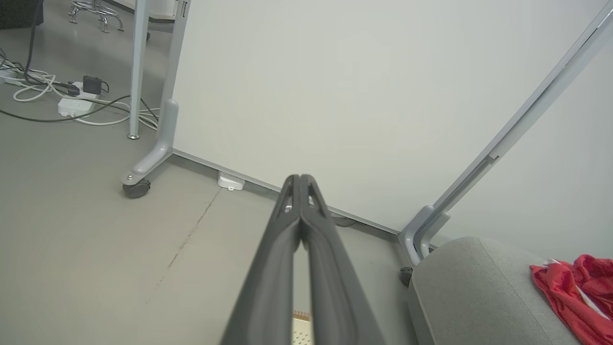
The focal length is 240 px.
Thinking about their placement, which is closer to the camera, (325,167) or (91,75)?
(325,167)

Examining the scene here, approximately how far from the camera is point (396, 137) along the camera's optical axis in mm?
747

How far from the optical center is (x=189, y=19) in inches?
23.62

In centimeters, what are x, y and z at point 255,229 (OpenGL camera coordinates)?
(-16.6, -20.8, -75.8)

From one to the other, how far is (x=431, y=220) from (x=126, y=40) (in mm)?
2397

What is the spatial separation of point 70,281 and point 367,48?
0.86 m

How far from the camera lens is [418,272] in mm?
683

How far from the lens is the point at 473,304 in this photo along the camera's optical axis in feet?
1.63

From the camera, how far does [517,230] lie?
923 millimetres

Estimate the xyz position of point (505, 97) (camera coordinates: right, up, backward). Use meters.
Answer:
(0.583, 0.200, -0.671)

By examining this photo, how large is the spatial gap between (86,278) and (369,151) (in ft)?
2.58

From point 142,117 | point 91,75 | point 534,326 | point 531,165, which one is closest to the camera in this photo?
point 534,326

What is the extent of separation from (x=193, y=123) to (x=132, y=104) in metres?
0.27

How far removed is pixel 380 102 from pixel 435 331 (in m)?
0.61

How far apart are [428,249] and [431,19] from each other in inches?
32.21

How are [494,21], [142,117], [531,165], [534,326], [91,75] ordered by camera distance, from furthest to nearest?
[91,75] → [142,117] → [531,165] → [494,21] → [534,326]

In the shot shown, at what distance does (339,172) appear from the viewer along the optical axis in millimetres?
819

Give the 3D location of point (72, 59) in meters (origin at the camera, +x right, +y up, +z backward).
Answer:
(-1.256, 0.564, -1.189)

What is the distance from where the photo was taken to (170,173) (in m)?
0.80

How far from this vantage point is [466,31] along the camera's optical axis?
591mm

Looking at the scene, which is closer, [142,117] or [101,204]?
[101,204]

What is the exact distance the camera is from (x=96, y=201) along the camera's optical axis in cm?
60.6

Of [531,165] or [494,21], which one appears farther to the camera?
[531,165]
